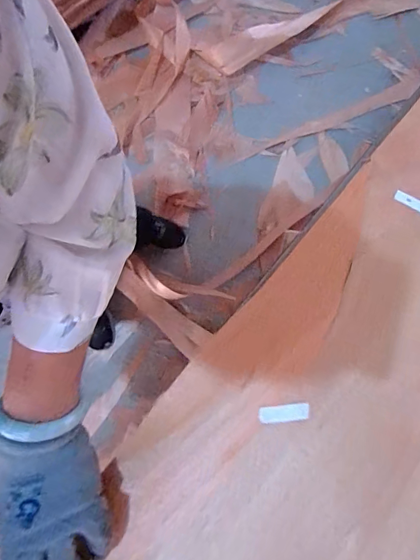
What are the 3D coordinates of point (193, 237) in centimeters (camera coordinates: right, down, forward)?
(-4.3, -16.0, 120.1)

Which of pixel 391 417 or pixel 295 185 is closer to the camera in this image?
pixel 391 417

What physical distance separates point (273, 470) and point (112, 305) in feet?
2.97

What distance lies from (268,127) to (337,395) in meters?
1.10

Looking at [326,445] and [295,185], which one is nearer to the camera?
[326,445]

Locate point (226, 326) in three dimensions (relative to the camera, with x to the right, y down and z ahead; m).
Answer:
(0.021, 0.036, 0.426)

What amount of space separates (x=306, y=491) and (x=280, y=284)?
0.18 m

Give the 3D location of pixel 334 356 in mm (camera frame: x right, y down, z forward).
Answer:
(131, 66, 420)

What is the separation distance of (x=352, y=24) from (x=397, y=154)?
1271 mm

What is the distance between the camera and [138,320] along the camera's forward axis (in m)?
1.23

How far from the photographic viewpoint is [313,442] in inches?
16.09

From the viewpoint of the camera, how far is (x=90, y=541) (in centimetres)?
37.7

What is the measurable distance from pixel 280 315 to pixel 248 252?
79.2 centimetres

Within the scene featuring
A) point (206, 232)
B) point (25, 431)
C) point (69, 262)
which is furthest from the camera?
point (206, 232)

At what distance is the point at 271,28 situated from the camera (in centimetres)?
123.4

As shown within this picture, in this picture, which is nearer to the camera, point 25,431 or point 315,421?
point 25,431

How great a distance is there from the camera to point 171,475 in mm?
410

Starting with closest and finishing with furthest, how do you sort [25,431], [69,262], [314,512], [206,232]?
1. [69,262]
2. [25,431]
3. [314,512]
4. [206,232]

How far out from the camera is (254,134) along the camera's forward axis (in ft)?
4.18

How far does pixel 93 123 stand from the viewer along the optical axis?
0.709 ft

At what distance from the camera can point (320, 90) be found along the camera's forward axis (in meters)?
1.30

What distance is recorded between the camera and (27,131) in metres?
0.17

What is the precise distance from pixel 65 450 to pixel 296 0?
1.65m
